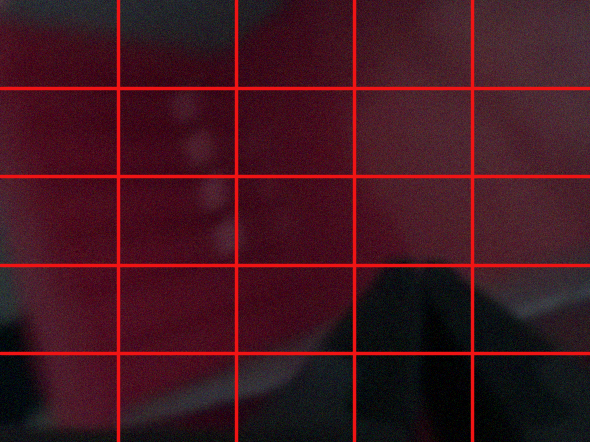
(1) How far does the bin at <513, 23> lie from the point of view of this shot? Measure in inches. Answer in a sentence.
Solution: The z-distance from the camera to the bin at <513, 23> is 10.2 in.
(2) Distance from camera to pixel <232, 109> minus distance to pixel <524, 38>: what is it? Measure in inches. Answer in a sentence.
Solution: The depth of pixel <232, 109> minus the depth of pixel <524, 38> comes out to 2.9 in.
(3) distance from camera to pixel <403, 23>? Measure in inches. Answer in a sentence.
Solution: Relative to the camera, pixel <403, 23> sits at a depth of 11.2 in.
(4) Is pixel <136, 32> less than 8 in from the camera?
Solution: nope
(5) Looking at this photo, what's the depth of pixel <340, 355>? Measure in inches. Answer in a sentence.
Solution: The photo places pixel <340, 355> at a depth of 2.9 in.
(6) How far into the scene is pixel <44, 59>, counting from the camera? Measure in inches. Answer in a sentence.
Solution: Pixel <44, 59> lies at roughly 10.9 in from the camera.
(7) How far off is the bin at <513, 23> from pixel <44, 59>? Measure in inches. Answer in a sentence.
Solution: The vector from pixel <44, 59> to the bin at <513, 23> has a length of 7.4 in.
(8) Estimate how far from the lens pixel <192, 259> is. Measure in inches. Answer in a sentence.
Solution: Measured from the camera, pixel <192, 259> is 11.5 in away.
